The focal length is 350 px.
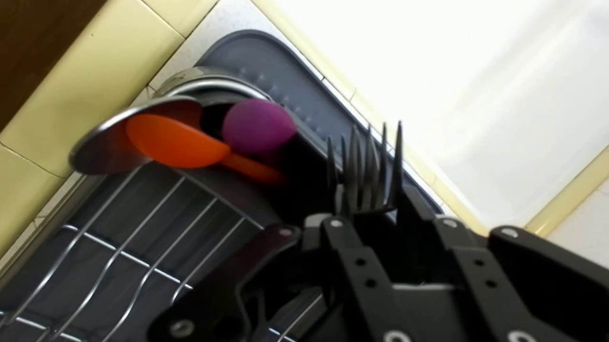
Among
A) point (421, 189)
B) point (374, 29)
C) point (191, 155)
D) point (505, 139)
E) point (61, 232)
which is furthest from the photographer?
point (505, 139)

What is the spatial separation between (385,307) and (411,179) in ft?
0.894

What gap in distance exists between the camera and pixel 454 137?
59.6 centimetres

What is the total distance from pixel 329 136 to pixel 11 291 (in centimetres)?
27.5

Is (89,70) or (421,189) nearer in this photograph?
(89,70)

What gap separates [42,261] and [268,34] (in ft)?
0.793

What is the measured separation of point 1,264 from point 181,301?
314mm

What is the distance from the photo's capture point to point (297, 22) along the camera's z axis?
313 millimetres

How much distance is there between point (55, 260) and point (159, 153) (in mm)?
186

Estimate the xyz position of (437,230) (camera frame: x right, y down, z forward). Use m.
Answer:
(0.046, 0.021, 0.124)

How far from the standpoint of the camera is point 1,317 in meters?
0.273

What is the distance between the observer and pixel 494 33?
1.809ft

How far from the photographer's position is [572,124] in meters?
0.618

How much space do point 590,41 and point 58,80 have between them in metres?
0.755

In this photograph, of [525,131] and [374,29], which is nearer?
[374,29]

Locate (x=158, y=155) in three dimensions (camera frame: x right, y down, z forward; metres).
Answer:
(-0.062, -0.007, 0.145)

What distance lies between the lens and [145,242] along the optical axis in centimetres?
29.1

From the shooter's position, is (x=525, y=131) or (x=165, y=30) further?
(x=525, y=131)

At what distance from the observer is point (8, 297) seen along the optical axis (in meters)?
0.267

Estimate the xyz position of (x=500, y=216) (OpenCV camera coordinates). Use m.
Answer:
(0.272, 0.062, 0.491)

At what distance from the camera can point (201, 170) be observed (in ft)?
0.586

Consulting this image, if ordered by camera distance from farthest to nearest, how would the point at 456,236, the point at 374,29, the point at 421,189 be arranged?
the point at 374,29 > the point at 421,189 > the point at 456,236

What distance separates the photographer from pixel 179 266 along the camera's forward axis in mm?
306
